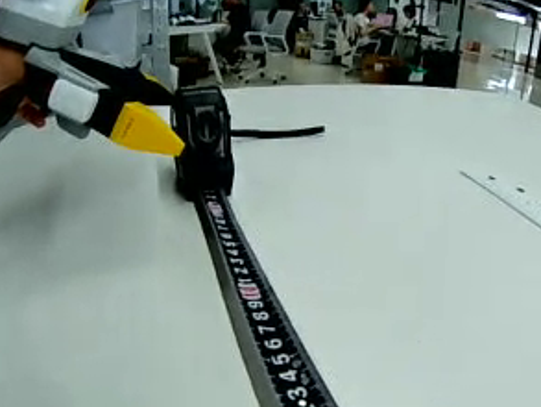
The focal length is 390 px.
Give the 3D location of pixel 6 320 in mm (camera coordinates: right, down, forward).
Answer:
(-168, 67, 196)

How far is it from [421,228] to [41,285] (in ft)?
0.915

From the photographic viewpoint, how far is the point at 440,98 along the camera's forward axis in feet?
2.352

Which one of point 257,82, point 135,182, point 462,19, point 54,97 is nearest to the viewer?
point 54,97

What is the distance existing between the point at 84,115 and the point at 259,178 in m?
0.180

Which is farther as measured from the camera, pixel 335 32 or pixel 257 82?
pixel 335 32

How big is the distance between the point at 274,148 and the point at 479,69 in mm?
5462

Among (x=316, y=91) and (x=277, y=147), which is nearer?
(x=277, y=147)

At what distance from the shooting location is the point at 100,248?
0.262 meters

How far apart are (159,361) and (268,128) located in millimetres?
361

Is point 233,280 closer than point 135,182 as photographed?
Yes

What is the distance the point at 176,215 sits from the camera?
30.1cm

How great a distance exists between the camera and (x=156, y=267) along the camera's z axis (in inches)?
9.62

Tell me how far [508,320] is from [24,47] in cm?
36.3

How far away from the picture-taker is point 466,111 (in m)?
0.647

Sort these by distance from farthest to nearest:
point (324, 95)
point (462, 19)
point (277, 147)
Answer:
point (462, 19) > point (324, 95) > point (277, 147)

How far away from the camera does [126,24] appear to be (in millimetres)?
1169

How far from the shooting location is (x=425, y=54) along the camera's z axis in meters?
4.313

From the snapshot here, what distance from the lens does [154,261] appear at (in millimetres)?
249

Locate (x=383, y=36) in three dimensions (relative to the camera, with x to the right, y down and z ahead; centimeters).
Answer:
(137.8, -217.8, 454.4)

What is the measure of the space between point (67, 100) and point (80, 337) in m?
0.139

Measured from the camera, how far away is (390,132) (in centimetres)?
49.6

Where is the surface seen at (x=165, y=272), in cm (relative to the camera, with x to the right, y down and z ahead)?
(-6.7, 4.2, 23.9)
